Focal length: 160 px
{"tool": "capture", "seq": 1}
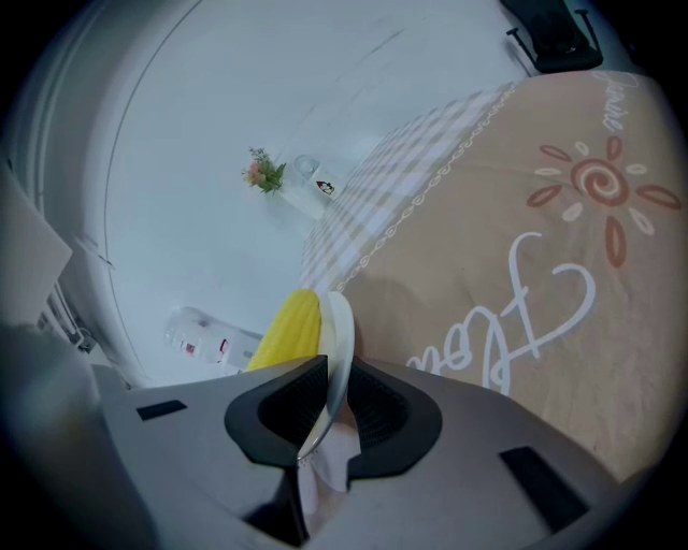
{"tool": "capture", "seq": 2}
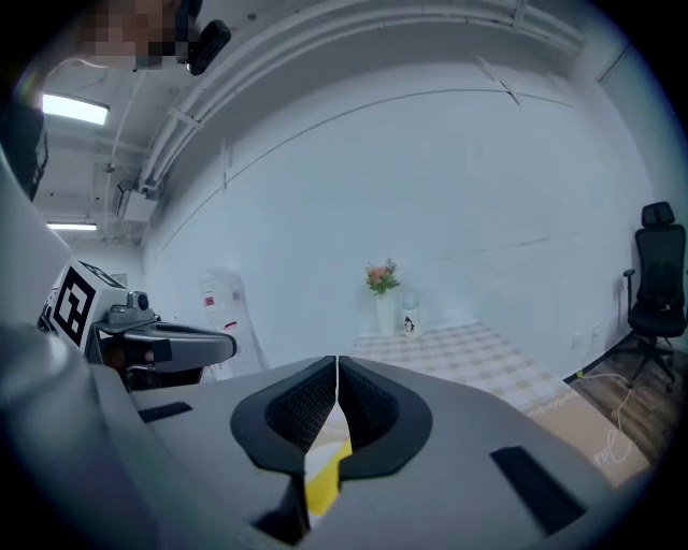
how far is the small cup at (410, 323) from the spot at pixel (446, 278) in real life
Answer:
292 millimetres
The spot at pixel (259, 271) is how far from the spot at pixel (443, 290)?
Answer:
1142 millimetres
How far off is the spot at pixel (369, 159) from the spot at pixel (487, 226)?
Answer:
723 millimetres
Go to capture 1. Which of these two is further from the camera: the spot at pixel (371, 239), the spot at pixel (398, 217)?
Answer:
the spot at pixel (371, 239)
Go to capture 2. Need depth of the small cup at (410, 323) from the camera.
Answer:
673 millimetres
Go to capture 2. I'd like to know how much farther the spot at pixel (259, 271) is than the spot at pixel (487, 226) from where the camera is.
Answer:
454 millimetres
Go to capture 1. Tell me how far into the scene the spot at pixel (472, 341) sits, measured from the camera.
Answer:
81 millimetres
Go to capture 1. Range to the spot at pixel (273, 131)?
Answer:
513 millimetres
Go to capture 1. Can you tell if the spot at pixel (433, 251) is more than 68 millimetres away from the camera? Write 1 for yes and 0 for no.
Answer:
1
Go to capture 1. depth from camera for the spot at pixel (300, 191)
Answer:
623 millimetres
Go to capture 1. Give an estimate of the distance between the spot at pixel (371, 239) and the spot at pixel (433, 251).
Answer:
121 millimetres
